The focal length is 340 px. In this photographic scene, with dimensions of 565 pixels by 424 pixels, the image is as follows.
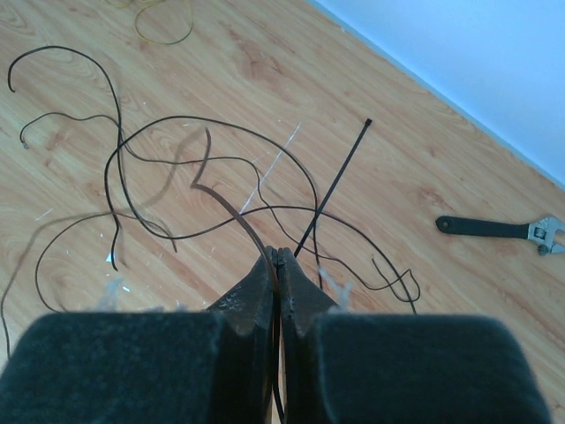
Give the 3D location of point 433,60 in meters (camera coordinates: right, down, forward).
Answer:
(0.231, -0.224, 0.511)

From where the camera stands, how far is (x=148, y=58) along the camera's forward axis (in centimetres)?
48.1

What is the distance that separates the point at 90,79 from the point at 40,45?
8.8cm

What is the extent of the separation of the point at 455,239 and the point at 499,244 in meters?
0.065

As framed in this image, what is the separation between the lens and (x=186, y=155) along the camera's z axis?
0.443m

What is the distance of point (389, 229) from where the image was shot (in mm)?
449

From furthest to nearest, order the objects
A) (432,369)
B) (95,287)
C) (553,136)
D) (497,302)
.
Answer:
1. (553,136)
2. (497,302)
3. (95,287)
4. (432,369)

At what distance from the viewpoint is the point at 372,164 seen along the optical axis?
0.475 metres

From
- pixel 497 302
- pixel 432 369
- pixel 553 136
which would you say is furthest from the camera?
pixel 553 136

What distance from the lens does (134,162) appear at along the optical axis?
1.415 ft

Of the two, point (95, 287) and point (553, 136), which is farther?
point (553, 136)

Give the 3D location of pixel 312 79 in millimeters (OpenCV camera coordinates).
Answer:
(47, -193, 506)

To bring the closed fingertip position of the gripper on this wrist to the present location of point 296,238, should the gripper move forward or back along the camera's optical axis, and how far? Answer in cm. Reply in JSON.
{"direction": "forward", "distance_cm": 28.0}

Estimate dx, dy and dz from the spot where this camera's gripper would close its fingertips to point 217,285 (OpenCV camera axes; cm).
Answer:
(-6.6, 6.9, 25.0)

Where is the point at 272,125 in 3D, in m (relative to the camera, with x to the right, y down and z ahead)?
(-0.011, -0.115, 0.473)

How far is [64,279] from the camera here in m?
0.379

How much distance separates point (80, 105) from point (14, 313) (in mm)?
261

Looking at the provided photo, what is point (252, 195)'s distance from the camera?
1.437 feet

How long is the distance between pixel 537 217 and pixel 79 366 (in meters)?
0.594

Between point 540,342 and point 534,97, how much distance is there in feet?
1.049

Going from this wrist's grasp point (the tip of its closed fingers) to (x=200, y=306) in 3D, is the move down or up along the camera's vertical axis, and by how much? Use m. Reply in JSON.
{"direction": "down", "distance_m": 0.091}

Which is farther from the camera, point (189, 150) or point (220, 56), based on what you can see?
point (220, 56)

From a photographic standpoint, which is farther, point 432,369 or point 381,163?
point 381,163

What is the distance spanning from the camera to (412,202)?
1.525 feet

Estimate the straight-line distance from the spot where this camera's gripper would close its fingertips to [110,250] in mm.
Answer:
311

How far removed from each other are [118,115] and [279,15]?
0.955 feet

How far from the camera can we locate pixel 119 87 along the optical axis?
1.511ft
